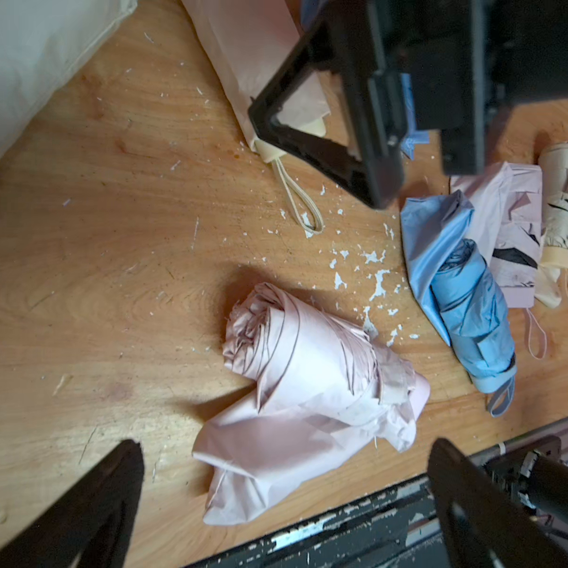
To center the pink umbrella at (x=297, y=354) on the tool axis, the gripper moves 8 millimeters right and 45 millimeters down.
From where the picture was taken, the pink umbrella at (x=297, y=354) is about 201 millimeters away.
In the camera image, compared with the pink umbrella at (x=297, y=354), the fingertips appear lower.
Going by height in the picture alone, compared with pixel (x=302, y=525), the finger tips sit higher.
